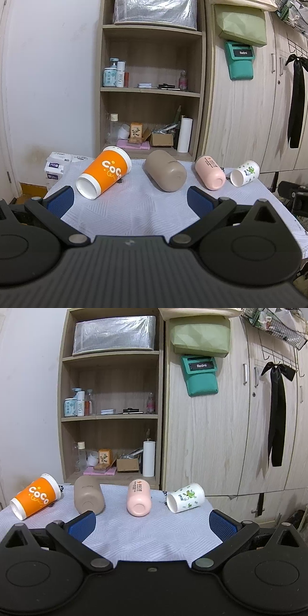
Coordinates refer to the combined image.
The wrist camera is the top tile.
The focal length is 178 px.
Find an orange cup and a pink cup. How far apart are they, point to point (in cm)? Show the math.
Orange cup: at (104, 174), depth ≈ 38.1 cm
Pink cup: at (210, 172), depth ≈ 41.5 cm
Gap across the image ≈ 26.3 cm
Depth gap = 41.5 - 38.1 = 3.4 cm
Distance = sqrt(gap across the image^2 + depth gap^2) = sqrt(26.3^2 + 3.4^2) = 26.5 cm
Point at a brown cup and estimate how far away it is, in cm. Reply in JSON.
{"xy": [165, 173], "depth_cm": 39.2}
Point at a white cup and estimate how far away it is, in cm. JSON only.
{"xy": [245, 173], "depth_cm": 41.5}
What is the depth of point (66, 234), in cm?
6.2
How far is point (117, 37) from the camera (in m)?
0.834
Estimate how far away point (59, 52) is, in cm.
102.9
